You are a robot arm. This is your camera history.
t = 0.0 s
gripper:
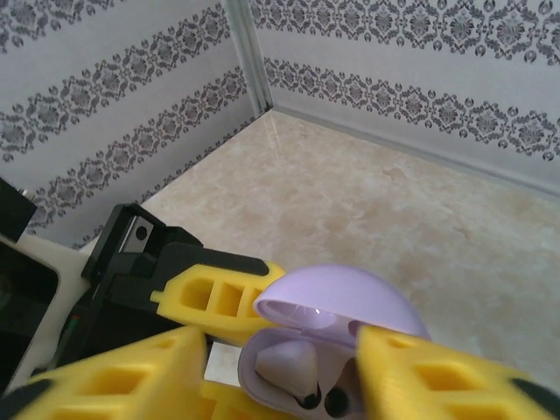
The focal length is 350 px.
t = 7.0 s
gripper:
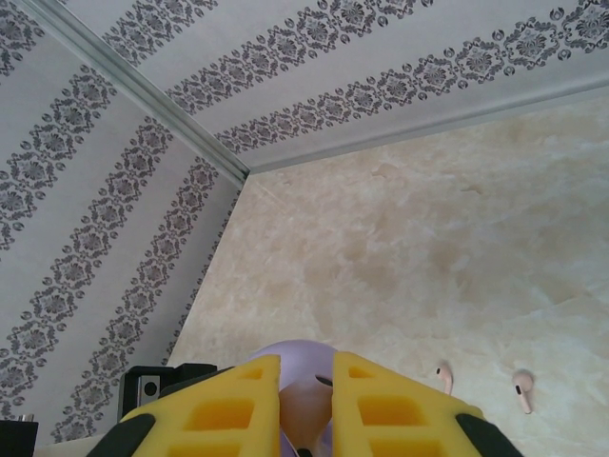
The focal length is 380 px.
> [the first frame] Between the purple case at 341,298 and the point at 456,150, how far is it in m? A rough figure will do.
roughly 0.59 m
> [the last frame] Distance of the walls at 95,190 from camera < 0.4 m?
no
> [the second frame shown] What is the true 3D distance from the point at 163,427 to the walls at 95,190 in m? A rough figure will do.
0.72 m
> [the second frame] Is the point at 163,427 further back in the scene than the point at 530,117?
no
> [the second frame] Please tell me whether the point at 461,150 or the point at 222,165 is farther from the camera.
That would be the point at 222,165.
